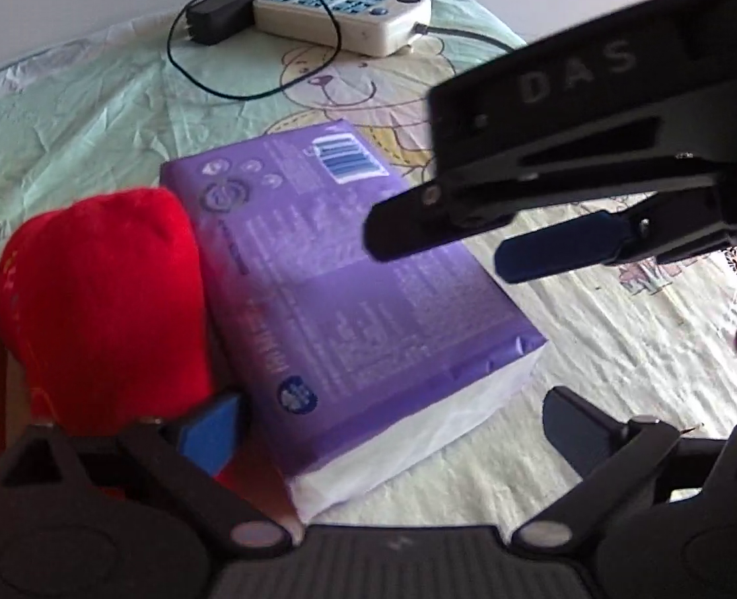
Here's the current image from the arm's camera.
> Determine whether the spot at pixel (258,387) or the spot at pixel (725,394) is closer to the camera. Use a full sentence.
Checking the spot at pixel (258,387) against the spot at pixel (725,394), the one with less depth is the spot at pixel (258,387).
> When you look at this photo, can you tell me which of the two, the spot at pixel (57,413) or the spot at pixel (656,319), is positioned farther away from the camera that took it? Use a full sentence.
Ranking the spot at pixel (57,413) and the spot at pixel (656,319) by depth, the farther comes out as the spot at pixel (656,319).
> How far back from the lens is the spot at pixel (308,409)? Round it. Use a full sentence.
From the lens, the spot at pixel (308,409) is about 13 centimeters away.
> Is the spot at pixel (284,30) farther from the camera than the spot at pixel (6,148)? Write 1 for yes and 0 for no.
1
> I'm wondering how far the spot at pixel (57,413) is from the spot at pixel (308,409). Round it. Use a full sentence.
The spot at pixel (308,409) and the spot at pixel (57,413) are 7 centimeters apart.
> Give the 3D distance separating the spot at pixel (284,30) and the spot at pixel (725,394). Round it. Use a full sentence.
The estimated distance from the spot at pixel (725,394) to the spot at pixel (284,30) is 45 centimeters.
